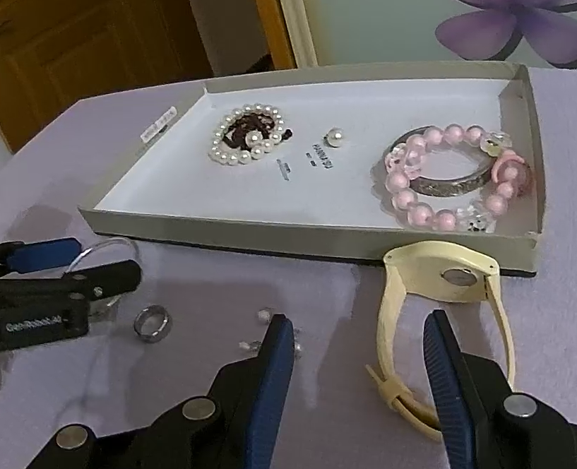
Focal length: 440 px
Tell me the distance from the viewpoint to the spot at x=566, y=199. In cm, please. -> 20.3
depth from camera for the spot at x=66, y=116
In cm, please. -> 58.6
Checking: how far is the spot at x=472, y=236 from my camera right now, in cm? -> 16.9
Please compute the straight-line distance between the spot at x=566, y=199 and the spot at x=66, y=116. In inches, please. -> 25.4
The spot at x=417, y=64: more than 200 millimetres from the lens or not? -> yep
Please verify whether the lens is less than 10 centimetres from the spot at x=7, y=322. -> nope
